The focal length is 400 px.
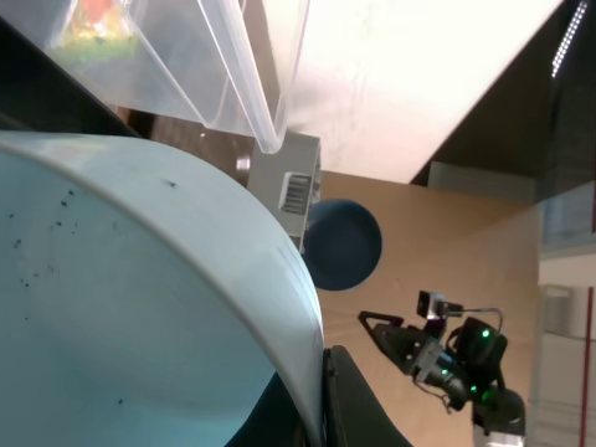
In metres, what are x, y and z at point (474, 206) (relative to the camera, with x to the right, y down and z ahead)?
(0.528, -0.050, 1.182)

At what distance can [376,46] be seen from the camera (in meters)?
0.581

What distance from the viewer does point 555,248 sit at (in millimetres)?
2240

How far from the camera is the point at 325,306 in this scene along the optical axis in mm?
1176

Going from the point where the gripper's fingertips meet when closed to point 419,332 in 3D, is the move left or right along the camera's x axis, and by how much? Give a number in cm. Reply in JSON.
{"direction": "right", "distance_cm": 17.6}

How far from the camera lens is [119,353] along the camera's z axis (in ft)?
0.442

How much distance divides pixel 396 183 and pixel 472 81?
598mm

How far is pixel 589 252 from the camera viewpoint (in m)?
2.015

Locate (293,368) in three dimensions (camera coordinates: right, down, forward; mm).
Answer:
(-1, 24, 66)

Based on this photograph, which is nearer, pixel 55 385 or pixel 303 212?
pixel 55 385

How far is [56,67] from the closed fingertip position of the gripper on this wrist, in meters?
0.121

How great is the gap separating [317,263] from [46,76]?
0.788 m

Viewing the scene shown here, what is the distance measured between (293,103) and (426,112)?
262 millimetres

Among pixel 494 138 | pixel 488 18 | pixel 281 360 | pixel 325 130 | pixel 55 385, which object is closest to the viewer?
pixel 281 360

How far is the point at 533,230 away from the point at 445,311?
73.0 centimetres

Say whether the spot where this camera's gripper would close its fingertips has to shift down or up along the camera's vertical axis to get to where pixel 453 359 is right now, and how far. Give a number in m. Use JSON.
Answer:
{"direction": "down", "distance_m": 0.180}

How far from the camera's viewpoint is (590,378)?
2.642 metres

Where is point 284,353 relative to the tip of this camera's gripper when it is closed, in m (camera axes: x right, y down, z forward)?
(-0.005, -0.013, -0.030)

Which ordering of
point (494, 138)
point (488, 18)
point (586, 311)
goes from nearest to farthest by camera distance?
point (488, 18) → point (494, 138) → point (586, 311)

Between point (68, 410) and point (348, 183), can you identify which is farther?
point (348, 183)

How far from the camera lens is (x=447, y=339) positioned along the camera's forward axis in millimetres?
651

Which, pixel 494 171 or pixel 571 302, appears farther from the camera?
pixel 571 302

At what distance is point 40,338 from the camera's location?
12.4 centimetres

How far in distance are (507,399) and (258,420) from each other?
667mm

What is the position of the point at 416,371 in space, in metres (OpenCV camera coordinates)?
(0.173, 0.216, 0.580)

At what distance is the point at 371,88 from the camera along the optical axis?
70.0 cm

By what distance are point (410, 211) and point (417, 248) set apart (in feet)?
0.371
